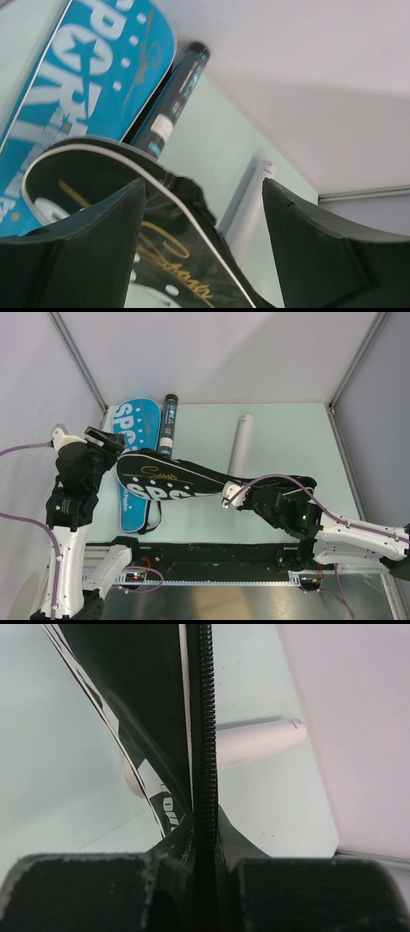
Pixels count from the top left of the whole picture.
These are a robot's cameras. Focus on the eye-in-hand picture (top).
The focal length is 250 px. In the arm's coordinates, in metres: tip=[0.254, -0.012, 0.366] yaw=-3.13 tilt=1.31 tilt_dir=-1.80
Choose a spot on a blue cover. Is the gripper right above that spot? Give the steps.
Blue cover: pixel (82, 71)
Going straight down, the gripper lands at: (65, 222)
Gap right in the picture ≈ -0.015 m, after correcting for the viewing angle (in raw pixels, the point is right of the landing spot)
Gap up in the picture ≈ 0.265 m
Picture right, in the arm's axes = (cos(yaw), sin(yaw)) = (cos(-3.13), sin(-3.13)) = (-1.000, -0.012)
Picture up, in the arm's axes = (-sin(yaw), cos(yaw)) = (0.012, -1.000)
Move = gap right × picture right + gap up × picture up = -0.015 × (-1.000, -0.012) + 0.265 × (0.012, -1.000) = (0.018, -0.265) m
New position = tip + move = (0.254, -0.012) + (0.018, -0.265) = (0.272, -0.277) m
Length of the move = √(0.018² + (-0.265)²) = 0.266 m
Lined up (within 0.02 m)? 0.266 ≥ 0.02, so no
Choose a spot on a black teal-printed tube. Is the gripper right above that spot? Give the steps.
Black teal-printed tube: pixel (173, 102)
Going straight down, the gripper lands at: (65, 222)
Gap right in the picture ≈ 0.168 m
Gap up in the picture ≈ 0.261 m
Picture right, in the arm's axes = (cos(yaw), sin(yaw)) = (cos(-3.13), sin(-3.13)) = (-1.000, -0.012)
Picture up, in the arm's axes = (-sin(yaw), cos(yaw)) = (0.012, -1.000)
Move = gap right × picture right + gap up × picture up = 0.168 × (-1.000, -0.012) + 0.261 × (0.012, -1.000) = (-0.165, -0.263) m
New position = tip + move = (0.254, -0.012) + (-0.165, -0.263) = (0.089, -0.275) m
Length of the move = √((-0.165)² + (-0.263)²) = 0.310 m
Lined up (within 0.02 m)? 0.310 ≥ 0.02, so no
